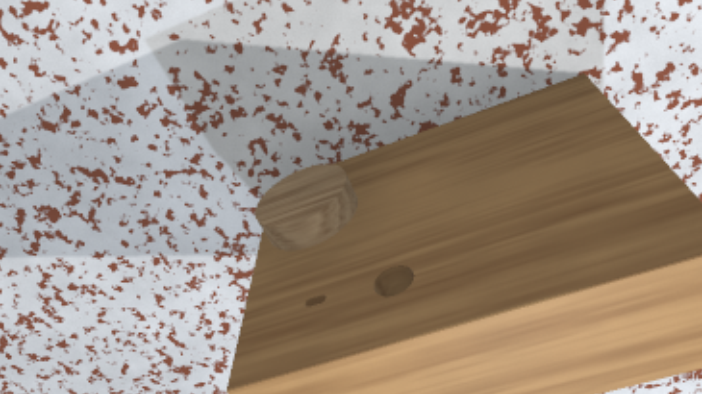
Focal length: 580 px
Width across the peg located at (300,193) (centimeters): 5.3 cm
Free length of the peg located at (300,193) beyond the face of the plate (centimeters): 1.7 cm
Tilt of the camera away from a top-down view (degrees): 33°
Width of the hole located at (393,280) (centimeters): 1.8 cm
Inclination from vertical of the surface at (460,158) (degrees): 0°
